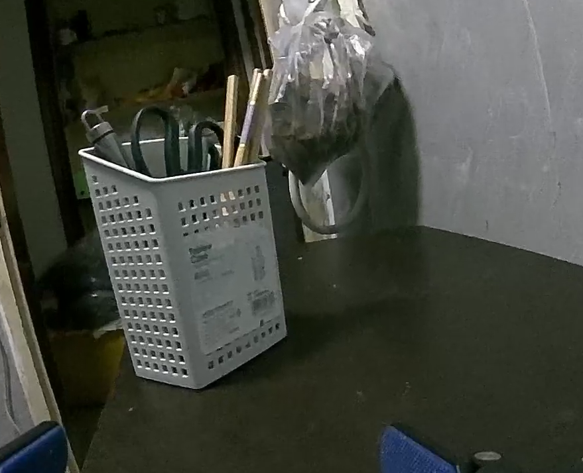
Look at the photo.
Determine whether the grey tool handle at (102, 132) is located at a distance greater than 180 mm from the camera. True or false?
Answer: True.
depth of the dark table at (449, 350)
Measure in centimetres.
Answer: 32.4 cm.
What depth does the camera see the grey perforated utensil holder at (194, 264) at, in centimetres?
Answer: 30.7 cm.
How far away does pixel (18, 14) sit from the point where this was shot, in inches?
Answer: 75.9 in.
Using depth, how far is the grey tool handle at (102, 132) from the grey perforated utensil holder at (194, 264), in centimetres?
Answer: 11.6 cm.
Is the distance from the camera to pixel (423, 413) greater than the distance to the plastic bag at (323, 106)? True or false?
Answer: False.
